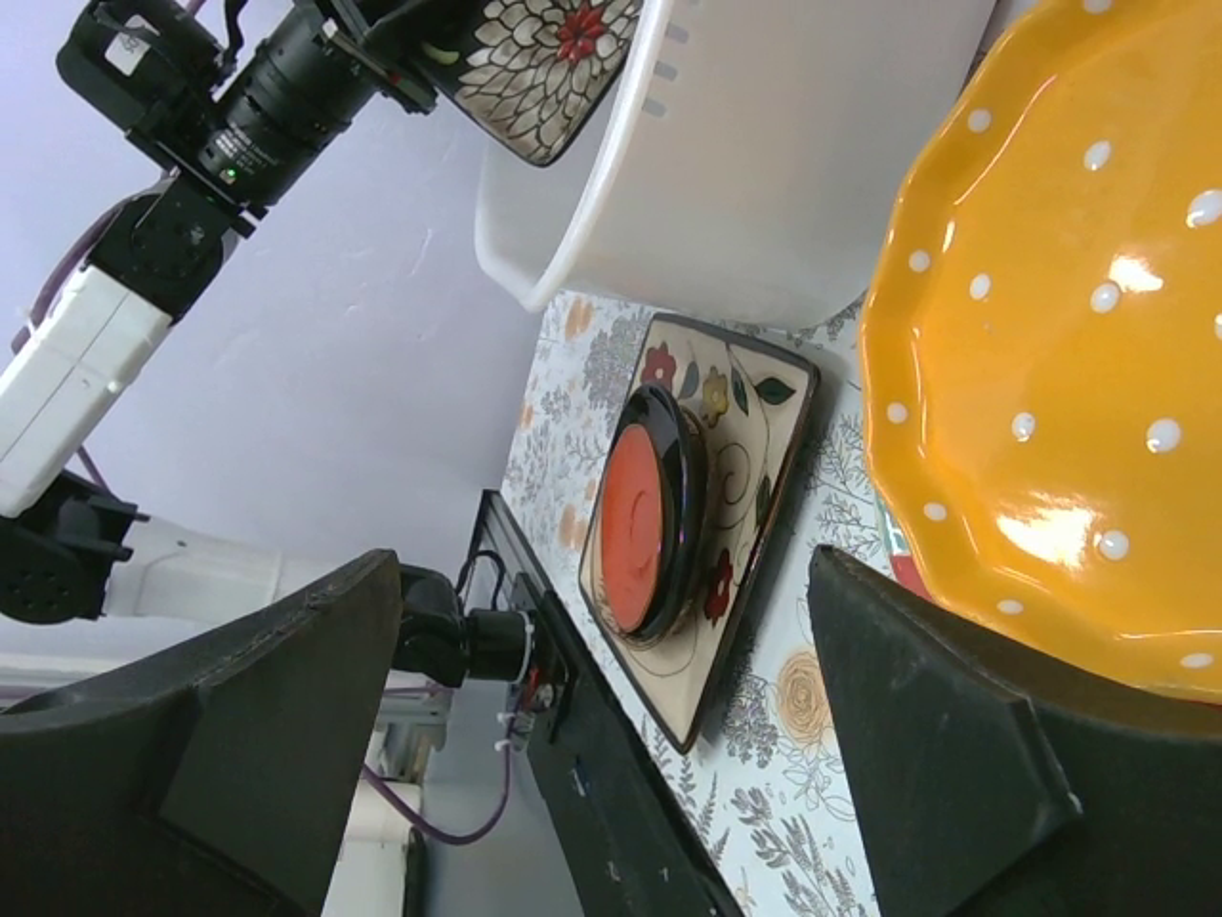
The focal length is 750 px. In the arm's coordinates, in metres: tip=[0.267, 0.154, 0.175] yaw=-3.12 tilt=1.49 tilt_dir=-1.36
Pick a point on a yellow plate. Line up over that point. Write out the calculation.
Yellow plate: pixel (1041, 329)
Where the gripper would land: (1061, 639)
Error right in the image ≈ 0.023 m, ignoring height (the point only appears left of the landing spot because of the viewpoint)
Error up in the image ≈ 0.087 m
Image right, in the arm's axes = (cos(yaw), sin(yaw)) = (cos(-3.12), sin(-3.12)) = (-1.000, -0.022)
Image up, in the arm's axes = (-sin(yaw), cos(yaw)) = (0.022, -1.000)
Move = error right × image right + error up × image up = 0.023 × (-1.000, -0.022) + 0.087 × (0.022, -1.000) = (-0.021, -0.088) m
Target = tip + move = (0.267, 0.154) + (-0.021, -0.088) = (0.246, 0.066) m
Length of the move = √((-0.021)² + (-0.088)²) = 0.090 m
Already lined up (within 0.02 m)? 0.090 ≥ 0.02, so no
